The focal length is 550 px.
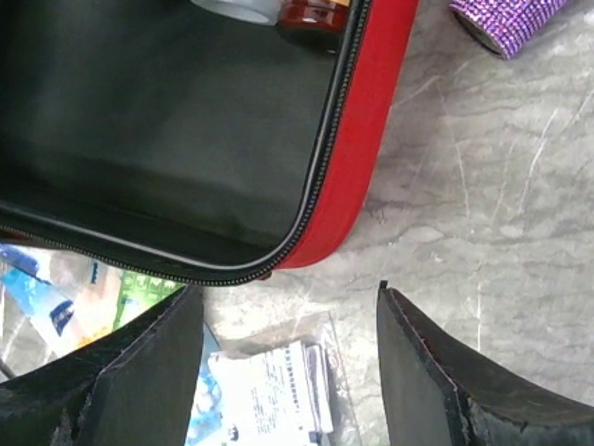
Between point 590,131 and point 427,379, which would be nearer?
point 427,379

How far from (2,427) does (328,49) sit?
24.3 cm

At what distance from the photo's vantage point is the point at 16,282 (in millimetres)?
327

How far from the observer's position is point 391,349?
0.118 metres

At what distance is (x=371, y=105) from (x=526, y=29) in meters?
0.076

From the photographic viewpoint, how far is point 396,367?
11.1 cm

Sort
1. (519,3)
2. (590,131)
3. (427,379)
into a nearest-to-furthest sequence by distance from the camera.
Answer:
(427,379)
(519,3)
(590,131)

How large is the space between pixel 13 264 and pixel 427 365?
30.4cm

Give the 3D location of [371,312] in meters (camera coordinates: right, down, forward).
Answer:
(0.037, 0.045, 0.271)

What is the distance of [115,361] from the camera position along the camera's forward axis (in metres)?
0.091

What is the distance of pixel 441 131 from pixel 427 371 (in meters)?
0.194

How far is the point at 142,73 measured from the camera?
1.002ft

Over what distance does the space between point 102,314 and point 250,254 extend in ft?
0.393

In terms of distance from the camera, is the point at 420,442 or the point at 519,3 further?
the point at 519,3

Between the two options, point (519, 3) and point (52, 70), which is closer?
point (519, 3)

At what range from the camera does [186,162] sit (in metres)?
0.296

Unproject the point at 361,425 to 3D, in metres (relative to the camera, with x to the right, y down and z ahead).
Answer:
(0.033, 0.102, 0.273)

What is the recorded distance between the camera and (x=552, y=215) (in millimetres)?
246

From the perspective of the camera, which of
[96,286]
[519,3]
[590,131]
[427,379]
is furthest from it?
[96,286]

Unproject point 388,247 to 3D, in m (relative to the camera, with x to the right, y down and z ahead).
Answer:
(0.045, 0.012, 0.269)

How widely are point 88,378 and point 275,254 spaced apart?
0.385 feet

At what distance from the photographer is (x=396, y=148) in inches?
10.56

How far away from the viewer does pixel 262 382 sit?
0.272 meters
